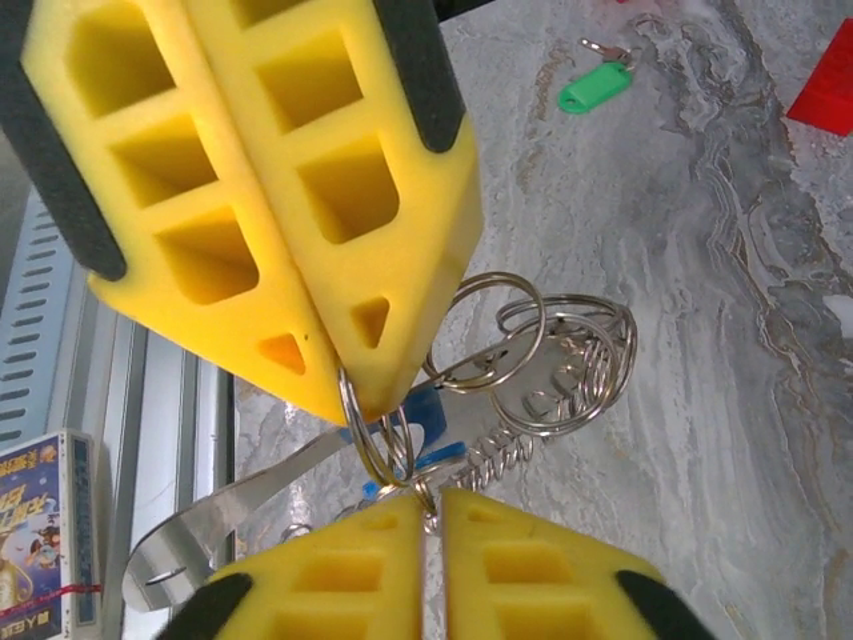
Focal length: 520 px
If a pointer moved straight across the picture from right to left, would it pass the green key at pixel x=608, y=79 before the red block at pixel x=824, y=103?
no

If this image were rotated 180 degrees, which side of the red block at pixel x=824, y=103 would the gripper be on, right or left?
right

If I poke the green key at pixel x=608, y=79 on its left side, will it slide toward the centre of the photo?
no

